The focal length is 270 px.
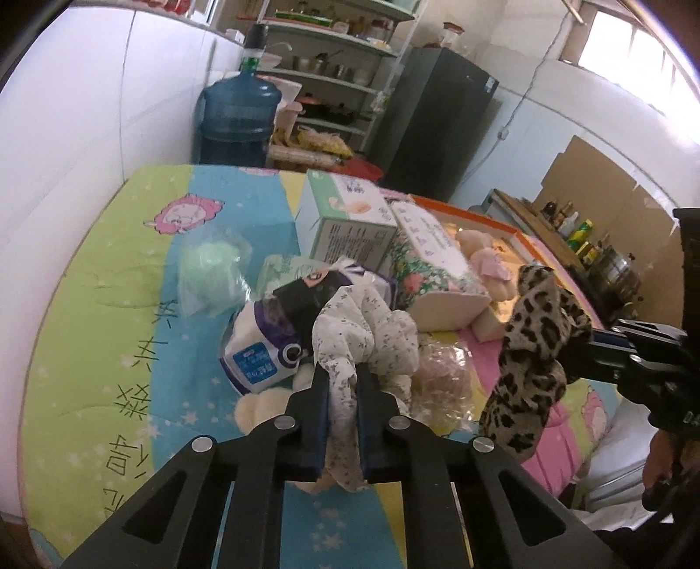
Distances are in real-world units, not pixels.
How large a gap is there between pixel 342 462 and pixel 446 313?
0.158 meters

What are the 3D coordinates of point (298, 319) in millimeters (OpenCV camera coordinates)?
(-26, 11, 149)

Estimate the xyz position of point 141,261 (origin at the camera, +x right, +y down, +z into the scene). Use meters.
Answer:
(-0.182, -0.034, 0.189)

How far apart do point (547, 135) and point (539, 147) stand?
124mm

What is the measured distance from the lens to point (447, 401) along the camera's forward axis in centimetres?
16.6

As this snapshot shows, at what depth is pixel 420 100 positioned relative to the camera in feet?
4.686

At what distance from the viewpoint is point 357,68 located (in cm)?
153.1

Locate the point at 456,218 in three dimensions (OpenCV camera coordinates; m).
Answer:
(0.184, -0.136, 0.409)

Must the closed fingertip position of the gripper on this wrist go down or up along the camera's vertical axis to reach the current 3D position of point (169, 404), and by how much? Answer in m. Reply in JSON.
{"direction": "down", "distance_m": 0.029}

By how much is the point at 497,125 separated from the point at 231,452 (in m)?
2.462

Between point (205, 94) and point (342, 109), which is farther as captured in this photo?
point (342, 109)

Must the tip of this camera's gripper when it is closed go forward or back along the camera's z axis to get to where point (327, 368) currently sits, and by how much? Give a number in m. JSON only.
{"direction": "back", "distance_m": 0.022}

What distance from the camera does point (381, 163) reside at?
75.76 inches

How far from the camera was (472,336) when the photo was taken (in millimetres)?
252

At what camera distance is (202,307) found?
0.576 feet

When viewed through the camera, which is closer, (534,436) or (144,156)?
(534,436)

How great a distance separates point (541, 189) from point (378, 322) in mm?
1948

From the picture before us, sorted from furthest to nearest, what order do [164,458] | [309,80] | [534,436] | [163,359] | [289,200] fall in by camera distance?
[309,80] → [289,200] → [163,359] → [164,458] → [534,436]

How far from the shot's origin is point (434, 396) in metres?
0.168

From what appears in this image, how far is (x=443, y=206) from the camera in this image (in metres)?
0.387

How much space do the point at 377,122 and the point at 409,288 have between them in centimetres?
222.4

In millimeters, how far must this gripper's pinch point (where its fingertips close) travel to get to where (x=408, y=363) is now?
33

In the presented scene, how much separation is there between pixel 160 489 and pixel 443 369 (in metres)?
0.171

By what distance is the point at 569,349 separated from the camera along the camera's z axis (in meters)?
0.092

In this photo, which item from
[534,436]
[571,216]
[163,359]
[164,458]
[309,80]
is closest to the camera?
[534,436]

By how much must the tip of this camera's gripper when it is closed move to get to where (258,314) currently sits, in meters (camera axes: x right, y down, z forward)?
(-0.049, -0.027, 0.016)

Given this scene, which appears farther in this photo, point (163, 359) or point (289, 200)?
point (289, 200)
